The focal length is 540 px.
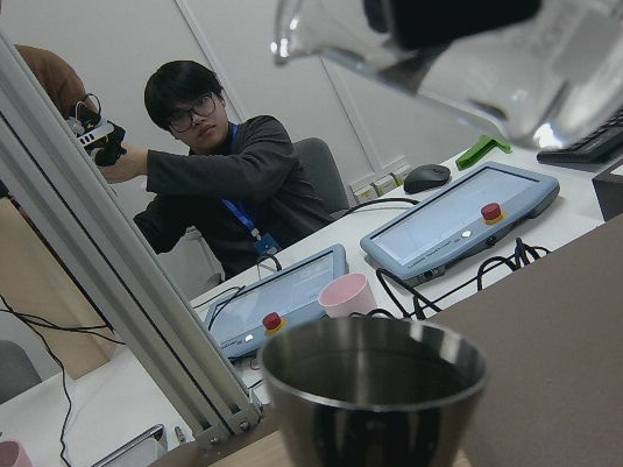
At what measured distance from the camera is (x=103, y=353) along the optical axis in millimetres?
1160

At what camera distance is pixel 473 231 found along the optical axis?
0.82 metres

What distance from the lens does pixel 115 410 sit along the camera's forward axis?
948 millimetres

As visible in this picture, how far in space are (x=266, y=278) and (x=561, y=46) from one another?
0.91 metres

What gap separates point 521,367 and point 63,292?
977 millimetres

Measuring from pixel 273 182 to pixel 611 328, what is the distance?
101.4 centimetres

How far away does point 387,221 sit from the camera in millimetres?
1084

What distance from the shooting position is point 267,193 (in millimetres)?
1364

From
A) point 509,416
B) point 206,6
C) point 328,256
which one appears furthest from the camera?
point 206,6

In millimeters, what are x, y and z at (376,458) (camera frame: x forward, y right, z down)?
(172, 21, 72)

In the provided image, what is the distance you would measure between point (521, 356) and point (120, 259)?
348 millimetres

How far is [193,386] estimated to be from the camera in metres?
0.51

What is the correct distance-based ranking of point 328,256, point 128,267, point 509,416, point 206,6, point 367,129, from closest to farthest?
point 509,416 → point 128,267 → point 328,256 → point 206,6 → point 367,129

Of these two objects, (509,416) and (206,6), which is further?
(206,6)

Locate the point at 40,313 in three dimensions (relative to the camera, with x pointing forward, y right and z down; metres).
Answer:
(1.107, -0.553, 0.164)

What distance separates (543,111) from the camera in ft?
0.55

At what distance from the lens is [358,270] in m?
0.95

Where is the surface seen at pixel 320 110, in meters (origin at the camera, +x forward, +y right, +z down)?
(2.356, 0.041, -0.533)

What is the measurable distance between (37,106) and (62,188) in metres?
0.06

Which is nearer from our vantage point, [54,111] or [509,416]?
[509,416]

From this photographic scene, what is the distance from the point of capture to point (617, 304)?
0.45 meters

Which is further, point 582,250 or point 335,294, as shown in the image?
point 335,294

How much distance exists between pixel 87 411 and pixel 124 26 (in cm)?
164.6
